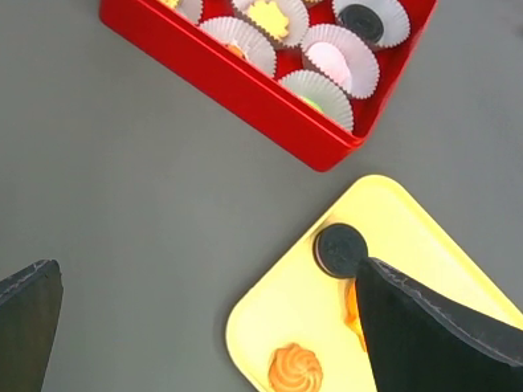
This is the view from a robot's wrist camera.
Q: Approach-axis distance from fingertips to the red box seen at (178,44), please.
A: 11.1 inches
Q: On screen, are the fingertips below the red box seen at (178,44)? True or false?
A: true
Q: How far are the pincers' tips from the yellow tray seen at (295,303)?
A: 10.8 inches
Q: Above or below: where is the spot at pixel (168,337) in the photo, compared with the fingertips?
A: below
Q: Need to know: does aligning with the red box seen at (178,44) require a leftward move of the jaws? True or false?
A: true
